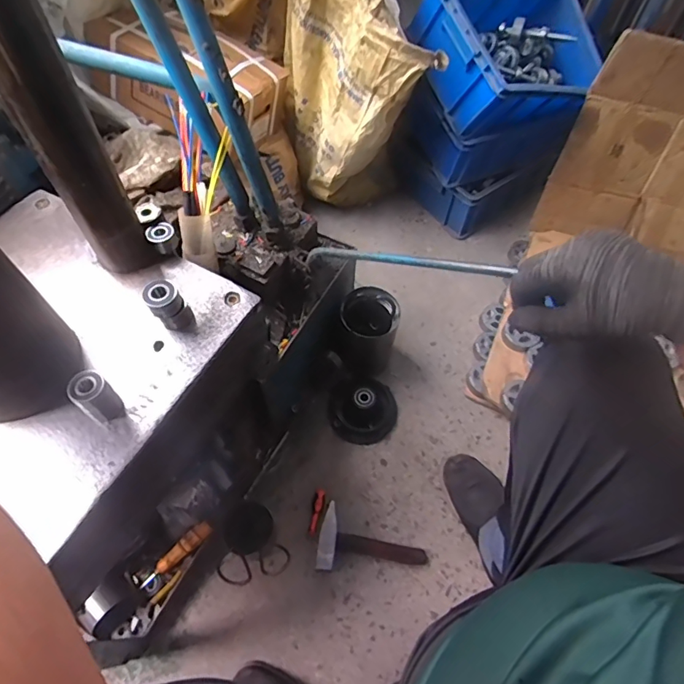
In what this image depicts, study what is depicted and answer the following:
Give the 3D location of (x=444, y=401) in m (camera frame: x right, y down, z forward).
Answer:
(0.226, 0.133, 1.030)

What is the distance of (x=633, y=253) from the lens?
387mm

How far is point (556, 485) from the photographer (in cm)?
52.8

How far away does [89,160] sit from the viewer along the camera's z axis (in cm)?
48.1

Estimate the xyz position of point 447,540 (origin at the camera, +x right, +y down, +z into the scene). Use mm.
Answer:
(200, 373, 877)

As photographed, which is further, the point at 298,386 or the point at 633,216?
the point at 633,216

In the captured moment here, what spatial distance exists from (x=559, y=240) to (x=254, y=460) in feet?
3.123

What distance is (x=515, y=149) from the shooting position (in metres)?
1.132

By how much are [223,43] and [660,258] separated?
1.025 metres

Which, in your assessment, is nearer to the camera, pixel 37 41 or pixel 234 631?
pixel 37 41

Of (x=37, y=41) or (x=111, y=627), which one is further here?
(x=111, y=627)

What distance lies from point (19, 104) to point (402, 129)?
99.3 centimetres

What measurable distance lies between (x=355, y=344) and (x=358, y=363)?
43mm

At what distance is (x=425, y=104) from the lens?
109.4 centimetres

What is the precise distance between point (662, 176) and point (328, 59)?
0.888 metres

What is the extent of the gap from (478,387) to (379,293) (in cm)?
29.8

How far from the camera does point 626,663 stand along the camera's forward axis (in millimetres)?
298

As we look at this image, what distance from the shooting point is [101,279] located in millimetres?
594

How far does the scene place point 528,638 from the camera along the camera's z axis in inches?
14.03

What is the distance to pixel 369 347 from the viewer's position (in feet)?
3.404

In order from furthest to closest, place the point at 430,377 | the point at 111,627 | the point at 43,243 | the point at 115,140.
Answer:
the point at 430,377 → the point at 115,140 → the point at 111,627 → the point at 43,243

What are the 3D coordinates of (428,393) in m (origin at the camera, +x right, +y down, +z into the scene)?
(0.194, 0.116, 1.037)

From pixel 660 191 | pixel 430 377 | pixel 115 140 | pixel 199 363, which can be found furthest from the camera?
pixel 660 191
